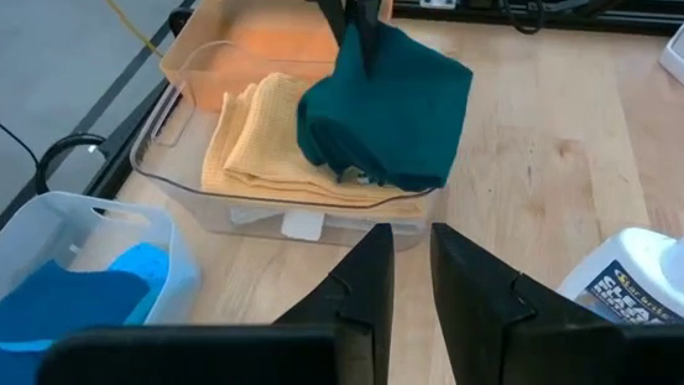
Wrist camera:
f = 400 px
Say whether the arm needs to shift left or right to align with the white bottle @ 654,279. Right.
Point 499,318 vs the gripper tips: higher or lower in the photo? Lower.
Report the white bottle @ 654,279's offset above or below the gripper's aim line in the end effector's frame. Down 2.4 in.
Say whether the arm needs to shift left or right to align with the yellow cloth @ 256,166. Left.
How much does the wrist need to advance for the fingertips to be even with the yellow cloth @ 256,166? 8.1 in.
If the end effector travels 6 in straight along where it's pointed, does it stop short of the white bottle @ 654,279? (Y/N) N.
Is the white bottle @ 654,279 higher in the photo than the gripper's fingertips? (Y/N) N.
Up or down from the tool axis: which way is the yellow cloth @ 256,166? Down.
